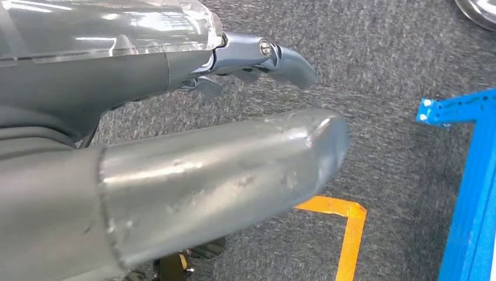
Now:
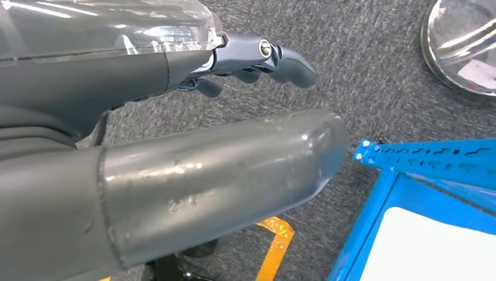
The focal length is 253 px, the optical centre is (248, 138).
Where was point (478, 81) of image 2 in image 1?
out of view
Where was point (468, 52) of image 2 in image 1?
out of view
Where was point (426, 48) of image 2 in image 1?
out of view
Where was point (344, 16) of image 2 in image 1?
out of view
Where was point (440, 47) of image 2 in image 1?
out of view
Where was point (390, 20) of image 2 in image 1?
out of view
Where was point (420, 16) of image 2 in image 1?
out of view
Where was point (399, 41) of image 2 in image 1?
out of view
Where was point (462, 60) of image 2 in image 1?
out of view
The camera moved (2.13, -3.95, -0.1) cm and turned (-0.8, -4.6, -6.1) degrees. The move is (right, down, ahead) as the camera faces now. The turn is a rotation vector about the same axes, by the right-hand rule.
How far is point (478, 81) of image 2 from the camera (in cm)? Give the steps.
In image 1: out of view, so can't triangulate
Estimated depth ≈ 8.8 cm
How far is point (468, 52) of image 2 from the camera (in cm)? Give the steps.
In image 1: out of view, so can't triangulate
Estimated depth ≈ 8.8 cm
